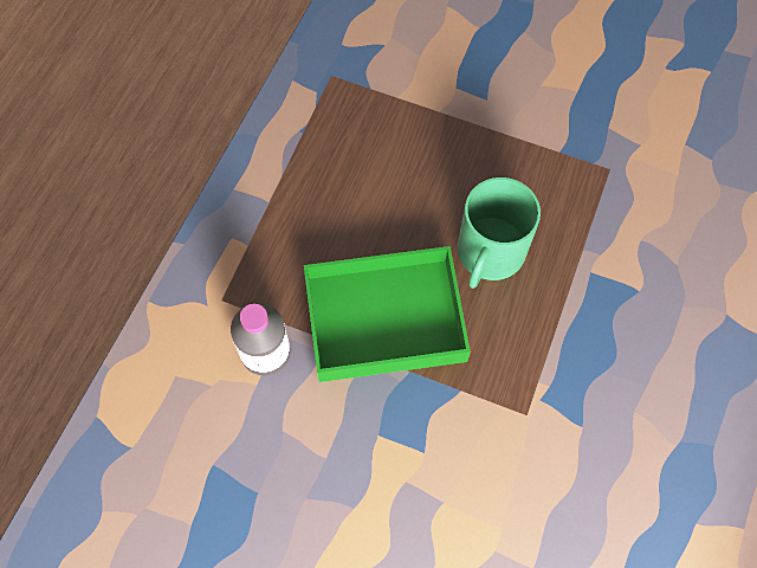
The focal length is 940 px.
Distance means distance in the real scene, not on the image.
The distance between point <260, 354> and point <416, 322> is 208 mm.
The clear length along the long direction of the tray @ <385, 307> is 174 mm.
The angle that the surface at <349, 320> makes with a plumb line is 90 deg.
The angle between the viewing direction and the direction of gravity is 22 deg.
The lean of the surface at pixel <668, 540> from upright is 90 deg.
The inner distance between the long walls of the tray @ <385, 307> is 130 mm.
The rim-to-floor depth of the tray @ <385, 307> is 35 mm.
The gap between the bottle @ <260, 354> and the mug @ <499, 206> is 226 mm.
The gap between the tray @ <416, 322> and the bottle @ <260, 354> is 30 mm.
